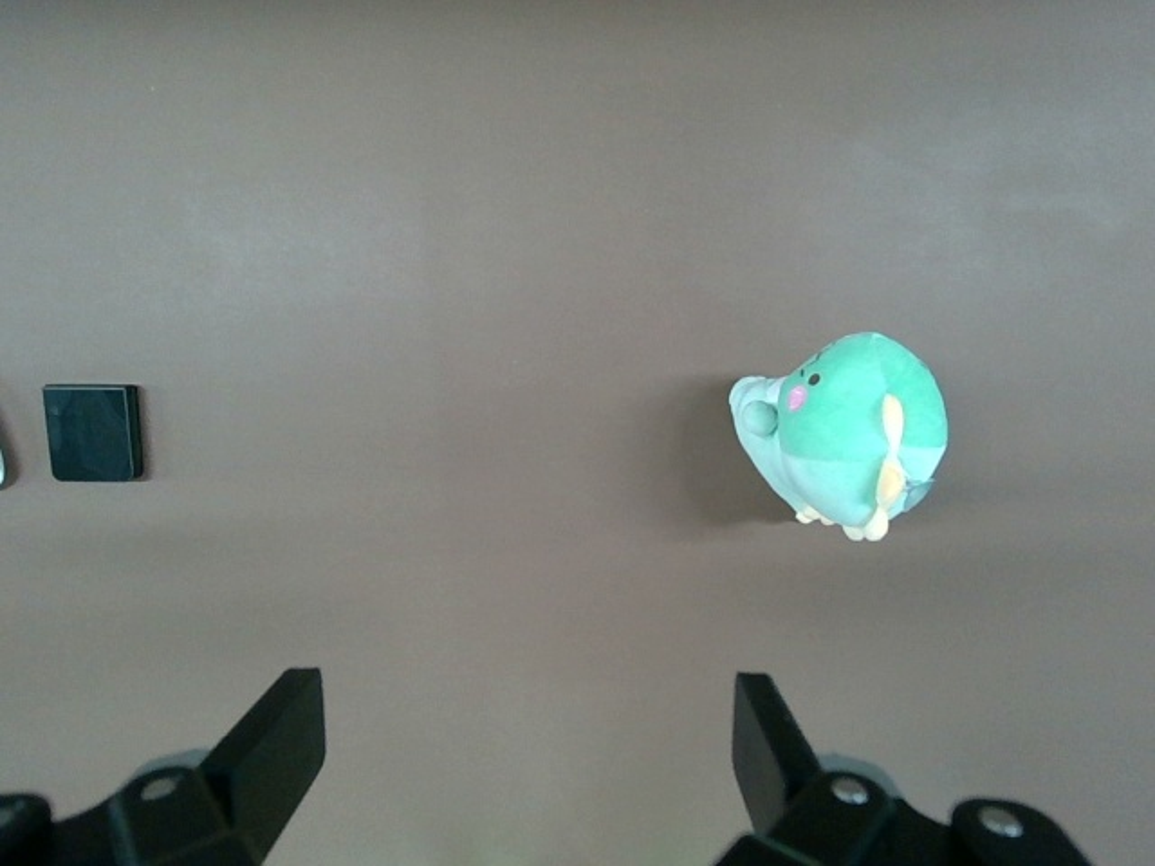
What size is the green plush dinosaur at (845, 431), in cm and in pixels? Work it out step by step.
Physical span ~ 12.1 cm
Edge pixels: (815, 355), (886, 531)
Apparent span = sqrt((886 - 815)**2 + (531 - 355)**2) = 190 px
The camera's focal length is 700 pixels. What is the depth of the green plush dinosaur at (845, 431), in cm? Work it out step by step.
Depth = focal length * physical span / apparent span = 700 * 12.1 / 190 = 44.6 cm
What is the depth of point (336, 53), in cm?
56.4
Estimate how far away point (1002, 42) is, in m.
0.555
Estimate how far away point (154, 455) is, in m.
0.617
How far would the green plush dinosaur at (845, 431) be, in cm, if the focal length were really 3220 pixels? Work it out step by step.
Depth = focal length * physical span / apparent span = 3220 * 12.1 / 190 = 205.1 cm
